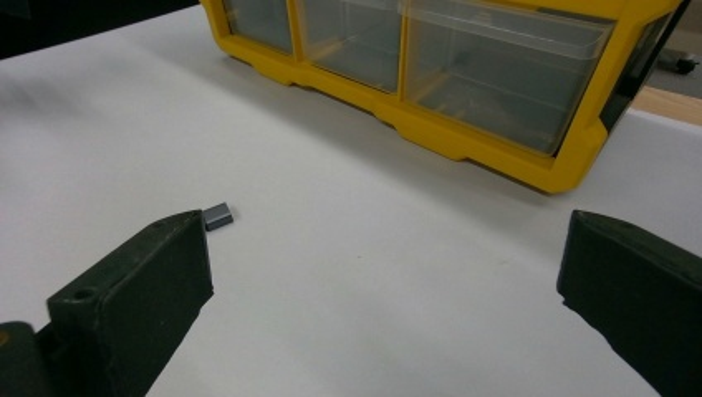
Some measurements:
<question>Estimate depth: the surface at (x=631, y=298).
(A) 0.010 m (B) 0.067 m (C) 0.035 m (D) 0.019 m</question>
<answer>B</answer>
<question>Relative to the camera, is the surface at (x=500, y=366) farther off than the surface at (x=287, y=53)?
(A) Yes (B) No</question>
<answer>B</answer>
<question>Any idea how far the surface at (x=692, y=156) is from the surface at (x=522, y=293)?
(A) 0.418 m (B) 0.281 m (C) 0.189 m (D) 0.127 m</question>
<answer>C</answer>
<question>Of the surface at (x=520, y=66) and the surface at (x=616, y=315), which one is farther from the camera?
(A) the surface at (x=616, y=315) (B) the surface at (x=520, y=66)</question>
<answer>B</answer>
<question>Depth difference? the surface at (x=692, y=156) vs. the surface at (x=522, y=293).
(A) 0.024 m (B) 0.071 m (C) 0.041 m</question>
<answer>B</answer>
